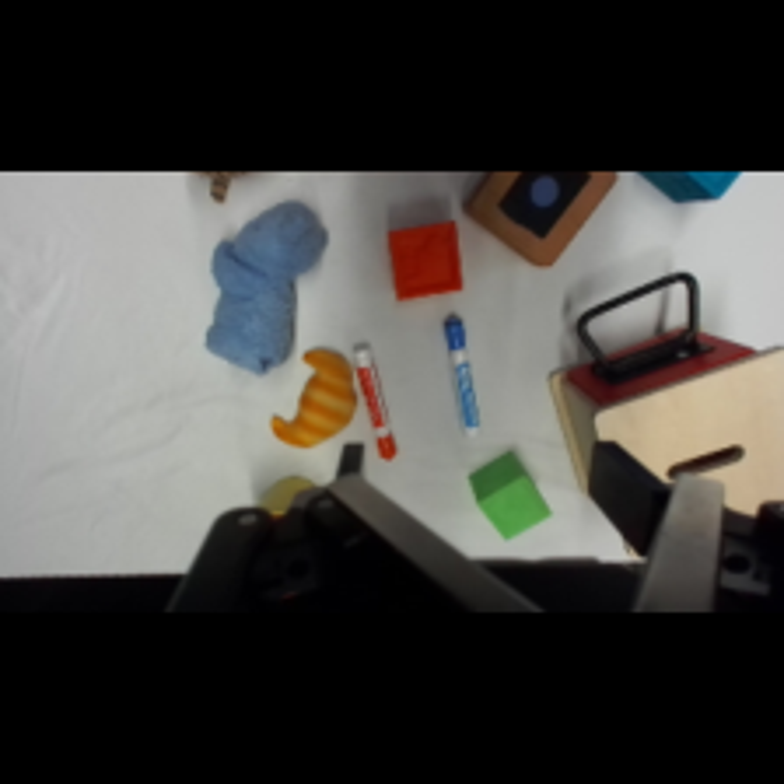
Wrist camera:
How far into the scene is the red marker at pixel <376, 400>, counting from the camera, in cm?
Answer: About 42.8 centimetres
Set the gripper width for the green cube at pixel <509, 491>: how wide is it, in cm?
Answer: About 6.0 centimetres
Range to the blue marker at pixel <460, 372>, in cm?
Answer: About 41.9 centimetres
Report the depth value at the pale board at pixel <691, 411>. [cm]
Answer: About 32.7 centimetres
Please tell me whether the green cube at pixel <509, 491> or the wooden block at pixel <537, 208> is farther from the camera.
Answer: The green cube
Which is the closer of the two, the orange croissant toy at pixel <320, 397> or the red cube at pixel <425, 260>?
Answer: The red cube
